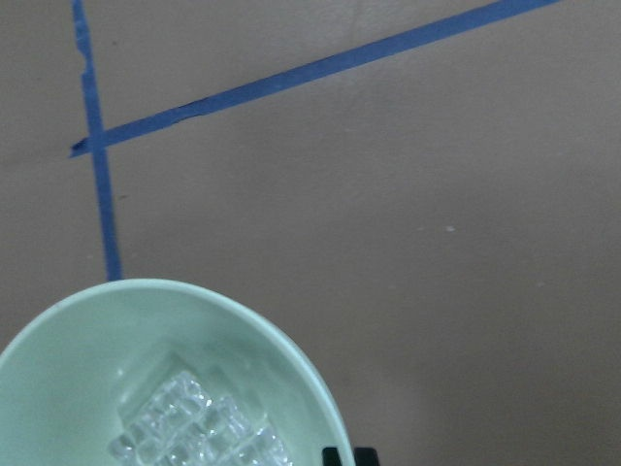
Question: What's the range from the camera to the surface at [466, 159], in m? Roughly is fine.
Answer: 0.22

Question: Distance between the surface at [416, 47] and the surface at [587, 314] please
Measure in m. Roughly is fine.
Answer: 0.15

Question: Checking: how far is the surface at [507, 233] from my camera right now, in m? Roughly is fine.
Answer: 0.21

Question: Distance from the surface at [466, 159] to the surface at [458, 86], in m? Roughly is fine.
Answer: 0.04

Question: Can you tell how far the surface at [416, 47] is from the camera, in m? Roughly is fine.
Answer: 0.23

Question: Estimate the true distance between the surface at [539, 330] and the surface at [507, 233]. Measure in m. Roughly is fine.
Answer: 0.05

Question: depth of the surface at [587, 314]
Measure in m. Roughly is fine.
Answer: 0.20

